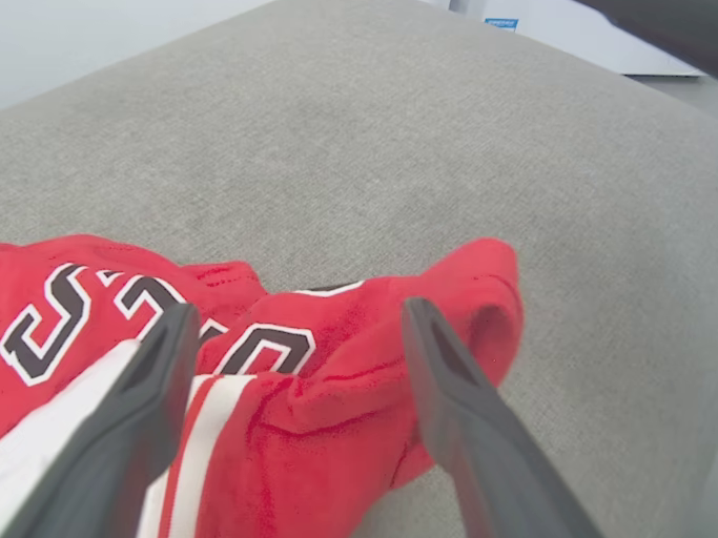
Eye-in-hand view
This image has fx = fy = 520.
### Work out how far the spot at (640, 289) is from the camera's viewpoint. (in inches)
11.7

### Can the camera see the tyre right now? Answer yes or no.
no

